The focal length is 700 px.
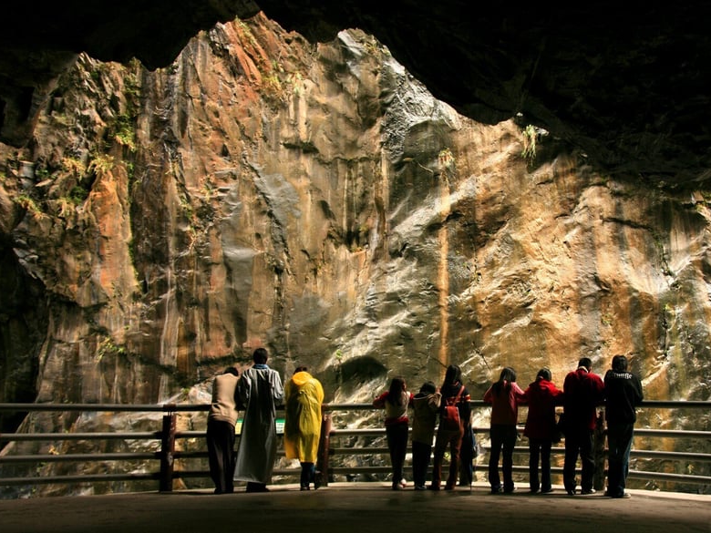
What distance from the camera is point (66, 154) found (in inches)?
691

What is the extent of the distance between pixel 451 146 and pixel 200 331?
7618 mm

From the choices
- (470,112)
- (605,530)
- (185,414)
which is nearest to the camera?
(605,530)

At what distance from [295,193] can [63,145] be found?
5.90m

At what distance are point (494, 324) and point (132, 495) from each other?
30.1 ft

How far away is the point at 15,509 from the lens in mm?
7881

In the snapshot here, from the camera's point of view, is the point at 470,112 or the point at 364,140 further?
the point at 364,140

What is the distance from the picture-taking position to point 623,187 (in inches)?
641

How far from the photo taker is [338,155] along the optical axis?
18191 millimetres

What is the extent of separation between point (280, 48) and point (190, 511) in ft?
45.8

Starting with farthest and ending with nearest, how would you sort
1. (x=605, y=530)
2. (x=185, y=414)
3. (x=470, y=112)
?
(x=185, y=414) → (x=470, y=112) → (x=605, y=530)

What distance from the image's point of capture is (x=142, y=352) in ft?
53.7

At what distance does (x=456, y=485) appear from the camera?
10.1m

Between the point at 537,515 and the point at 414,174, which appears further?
the point at 414,174

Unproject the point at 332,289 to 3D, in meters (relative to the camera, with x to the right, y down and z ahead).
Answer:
(-0.57, 0.56, 17.25)

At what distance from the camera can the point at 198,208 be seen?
17.1 metres

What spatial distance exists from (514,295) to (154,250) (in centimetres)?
857

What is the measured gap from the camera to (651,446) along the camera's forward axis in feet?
47.7

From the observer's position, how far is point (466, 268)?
1662 cm

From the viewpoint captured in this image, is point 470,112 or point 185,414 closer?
point 470,112

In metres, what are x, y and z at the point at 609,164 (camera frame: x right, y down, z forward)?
(3.09, -1.24, 8.54)

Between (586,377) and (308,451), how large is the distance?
148 inches

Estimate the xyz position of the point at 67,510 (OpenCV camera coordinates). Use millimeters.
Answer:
(-3181, 2702, 7802)
